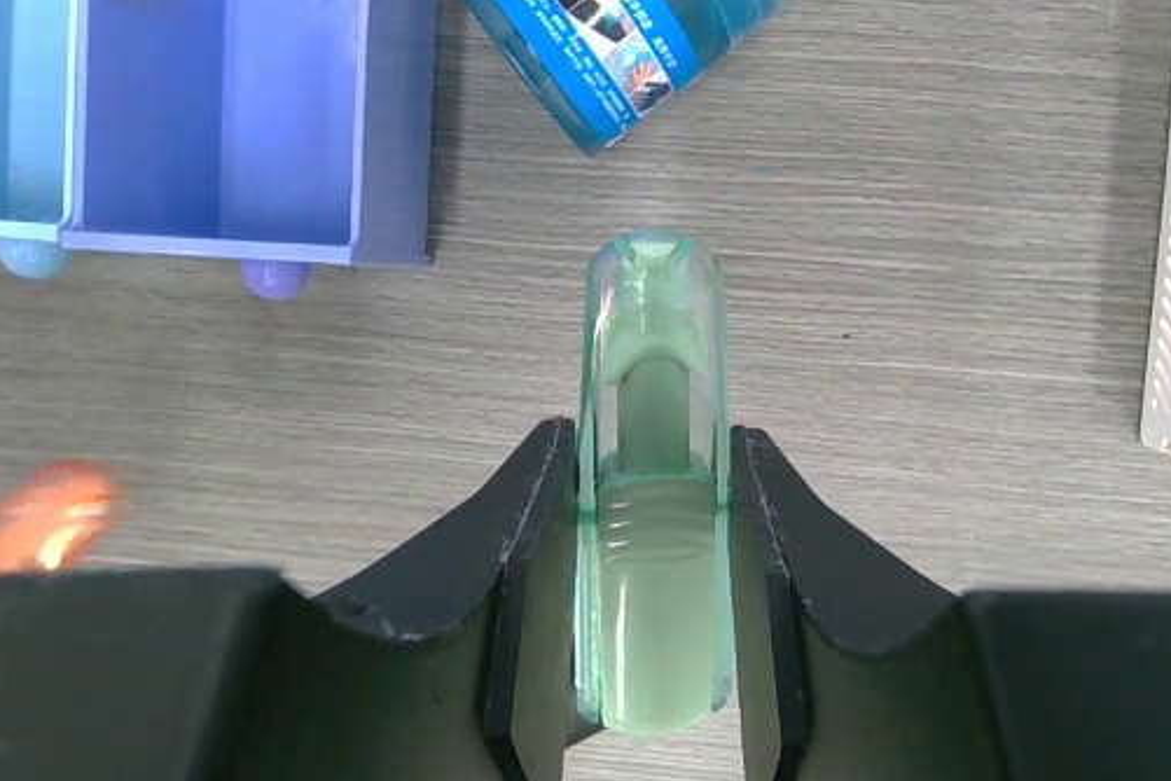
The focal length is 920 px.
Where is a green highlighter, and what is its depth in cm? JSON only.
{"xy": [653, 426], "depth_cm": 14.2}
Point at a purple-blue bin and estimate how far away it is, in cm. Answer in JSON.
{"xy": [253, 129], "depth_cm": 30.1}
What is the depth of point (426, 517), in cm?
30.8
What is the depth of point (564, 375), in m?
0.30
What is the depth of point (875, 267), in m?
0.30
